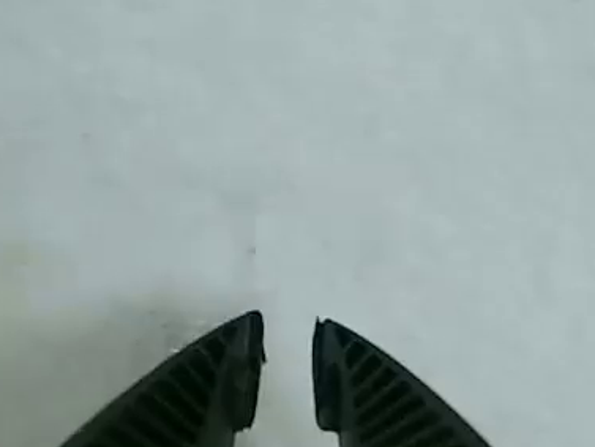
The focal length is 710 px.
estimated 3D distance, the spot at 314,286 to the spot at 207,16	2.8 inches
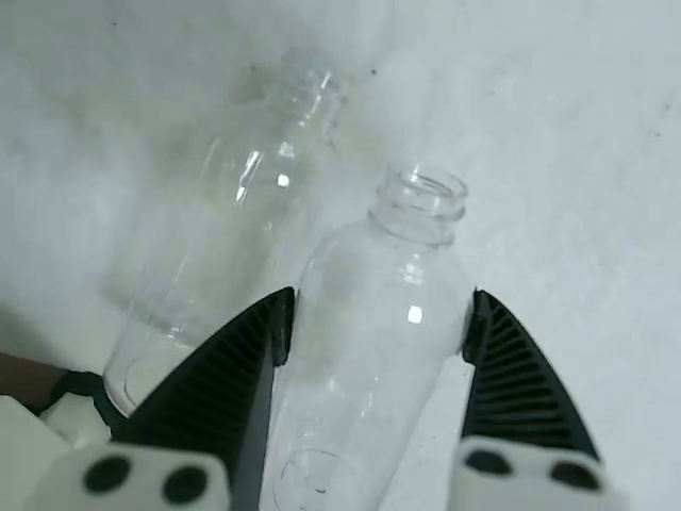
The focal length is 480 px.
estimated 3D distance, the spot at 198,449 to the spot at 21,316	5.3 inches
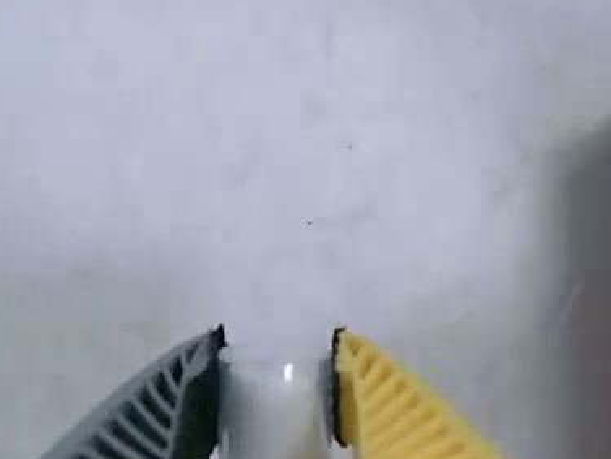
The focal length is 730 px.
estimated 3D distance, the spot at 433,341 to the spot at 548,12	3.6 inches
